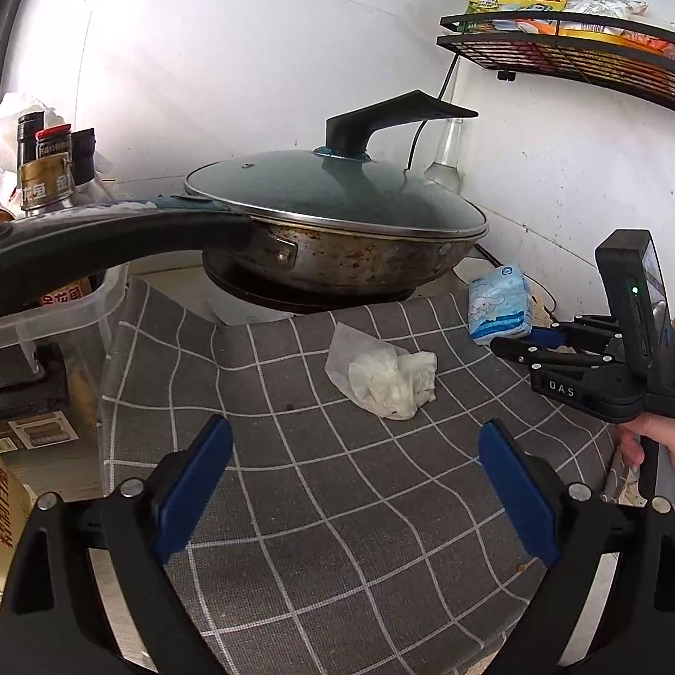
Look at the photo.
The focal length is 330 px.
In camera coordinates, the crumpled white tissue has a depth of 22.3 centimetres.
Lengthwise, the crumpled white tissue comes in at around 8.1 centimetres.
